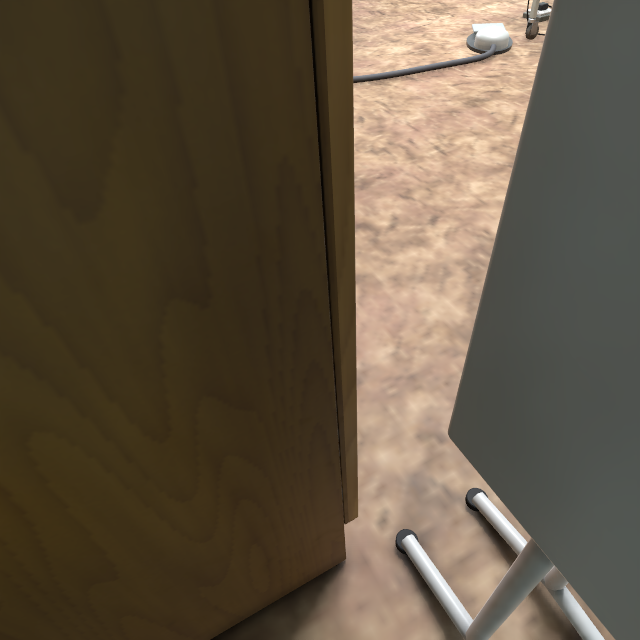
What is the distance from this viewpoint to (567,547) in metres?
0.260

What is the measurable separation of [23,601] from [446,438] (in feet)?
1.767

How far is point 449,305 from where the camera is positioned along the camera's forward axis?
2.906ft

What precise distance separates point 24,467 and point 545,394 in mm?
262

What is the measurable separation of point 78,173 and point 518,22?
239.3 cm

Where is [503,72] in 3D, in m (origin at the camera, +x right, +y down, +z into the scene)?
(0.632, -0.853, 1.649)

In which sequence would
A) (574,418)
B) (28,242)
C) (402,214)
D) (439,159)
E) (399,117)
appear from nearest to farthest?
1. (28,242)
2. (574,418)
3. (402,214)
4. (439,159)
5. (399,117)

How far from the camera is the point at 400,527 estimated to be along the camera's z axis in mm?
615

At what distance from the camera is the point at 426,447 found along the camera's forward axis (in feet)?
2.264

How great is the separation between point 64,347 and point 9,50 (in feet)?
0.385

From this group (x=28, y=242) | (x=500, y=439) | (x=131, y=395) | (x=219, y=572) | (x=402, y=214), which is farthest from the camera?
(x=402, y=214)

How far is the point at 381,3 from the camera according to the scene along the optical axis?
7.745 ft

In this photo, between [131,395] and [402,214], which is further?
[402,214]

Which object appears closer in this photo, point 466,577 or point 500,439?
point 500,439

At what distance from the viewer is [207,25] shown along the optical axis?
15.9 cm

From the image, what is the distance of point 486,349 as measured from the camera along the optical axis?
0.846 ft

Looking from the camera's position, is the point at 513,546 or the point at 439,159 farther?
the point at 439,159

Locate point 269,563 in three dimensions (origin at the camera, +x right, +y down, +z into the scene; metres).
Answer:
(-0.051, 0.245, 0.482)

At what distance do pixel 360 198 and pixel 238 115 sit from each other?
39.56 inches

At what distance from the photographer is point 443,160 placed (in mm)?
1257

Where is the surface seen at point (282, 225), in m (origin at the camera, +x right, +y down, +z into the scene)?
(-0.018, -0.044, 0.225)

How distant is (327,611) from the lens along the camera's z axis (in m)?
0.554

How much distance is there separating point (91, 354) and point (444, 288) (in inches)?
30.81
